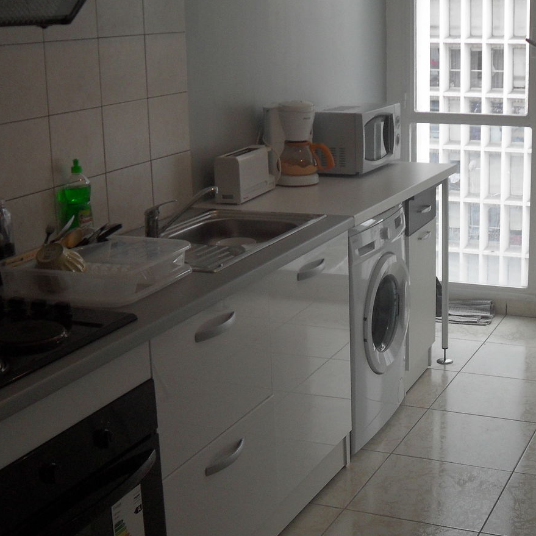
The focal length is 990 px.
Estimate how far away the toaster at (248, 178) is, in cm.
375.1
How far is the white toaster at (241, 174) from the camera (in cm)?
375.1
